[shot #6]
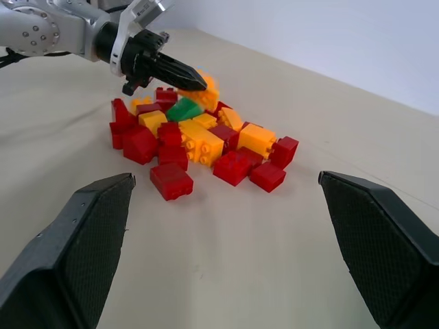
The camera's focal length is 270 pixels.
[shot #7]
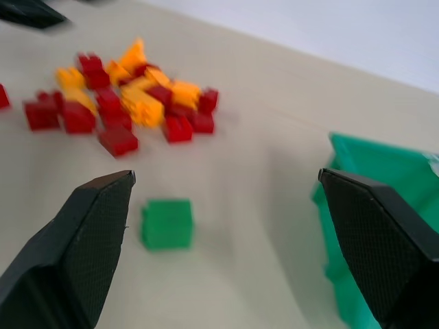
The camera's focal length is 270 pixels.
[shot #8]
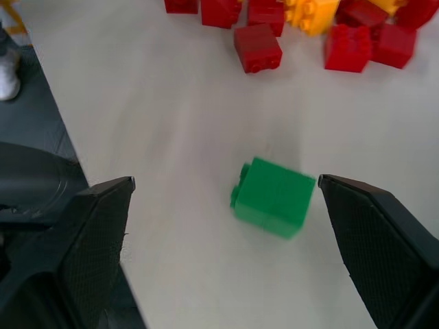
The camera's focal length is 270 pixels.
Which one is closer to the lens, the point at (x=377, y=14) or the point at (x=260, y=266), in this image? point at (x=260, y=266)
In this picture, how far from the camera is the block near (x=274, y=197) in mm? 150
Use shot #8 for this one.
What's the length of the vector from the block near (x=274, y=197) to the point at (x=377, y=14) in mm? 205
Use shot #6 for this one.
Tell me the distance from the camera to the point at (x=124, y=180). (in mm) 93
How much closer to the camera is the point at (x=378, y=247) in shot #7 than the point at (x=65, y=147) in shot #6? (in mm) 245
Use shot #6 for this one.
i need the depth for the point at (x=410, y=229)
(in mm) 63
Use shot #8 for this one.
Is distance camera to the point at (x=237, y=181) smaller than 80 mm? No
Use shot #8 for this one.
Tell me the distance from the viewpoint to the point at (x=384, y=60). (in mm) 229
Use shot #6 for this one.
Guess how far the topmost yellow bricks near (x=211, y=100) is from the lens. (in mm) 346
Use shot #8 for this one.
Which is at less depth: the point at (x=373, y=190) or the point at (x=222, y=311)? point at (x=373, y=190)
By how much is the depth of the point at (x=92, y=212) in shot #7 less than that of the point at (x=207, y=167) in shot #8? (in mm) 129
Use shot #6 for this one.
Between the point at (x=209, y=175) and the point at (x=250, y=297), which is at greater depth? point at (x=209, y=175)
